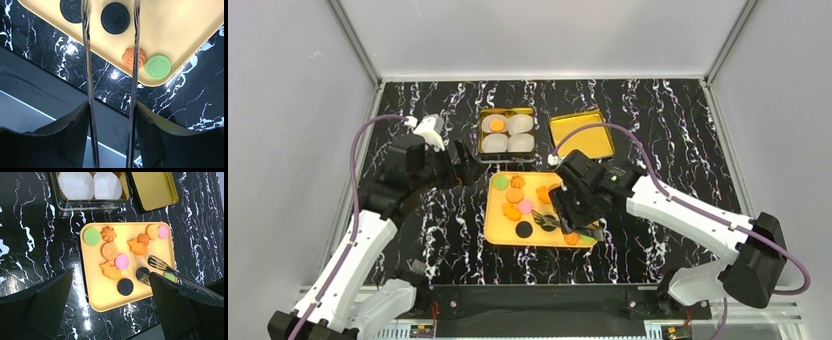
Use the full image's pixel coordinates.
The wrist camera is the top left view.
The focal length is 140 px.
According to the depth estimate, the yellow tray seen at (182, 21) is 0.207 metres from the camera.
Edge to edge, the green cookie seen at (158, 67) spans 0.044 metres.
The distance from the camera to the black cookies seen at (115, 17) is 0.213 metres.
